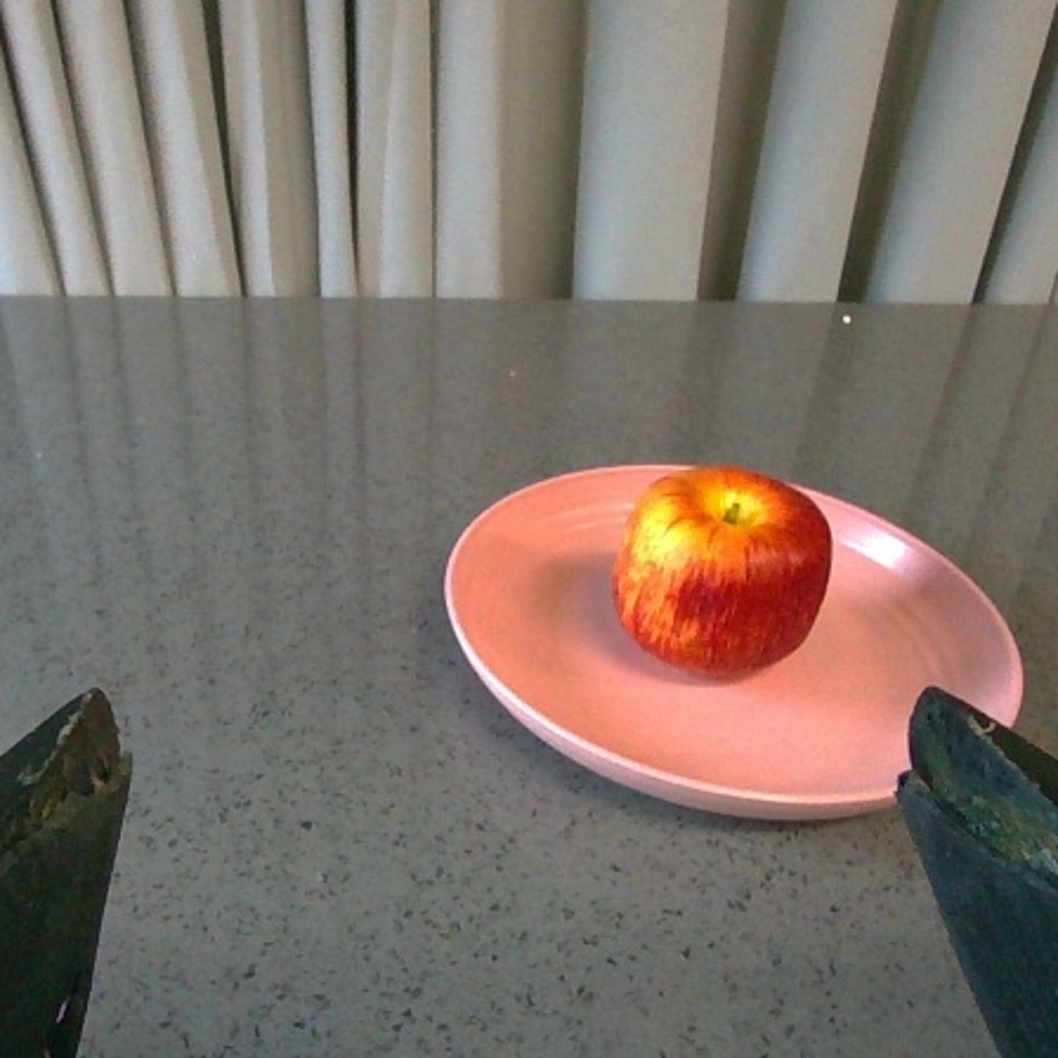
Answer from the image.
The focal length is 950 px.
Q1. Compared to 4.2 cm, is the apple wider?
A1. yes

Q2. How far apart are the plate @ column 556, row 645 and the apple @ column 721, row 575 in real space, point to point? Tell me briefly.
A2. approx 7.4 cm

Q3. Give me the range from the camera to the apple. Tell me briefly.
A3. 29.4 cm, roughly.

